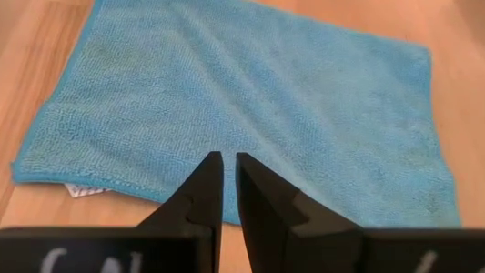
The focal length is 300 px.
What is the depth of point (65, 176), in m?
0.179
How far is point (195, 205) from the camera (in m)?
0.067
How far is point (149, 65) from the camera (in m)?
0.230
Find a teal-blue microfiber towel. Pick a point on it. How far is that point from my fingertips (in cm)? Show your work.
Where the fingertips would meet: pixel (233, 167), depth ≈ 10.9 cm
Teal-blue microfiber towel: pixel (204, 72), depth ≈ 23.0 cm
Forward = object depth − fingertip depth = 23.0 − 10.9 = 12.1 cm
Right of the fingertips ≈ -1.1 cm
Down from the fingertips ≈ -5.3 cm
Straight-line distance = √(forward² + right² + down²) = √(12.1² + (-1.1)² + (-5.3)²) = 13.3 cm
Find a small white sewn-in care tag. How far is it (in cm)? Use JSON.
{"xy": [79, 191], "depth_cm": 17.9}
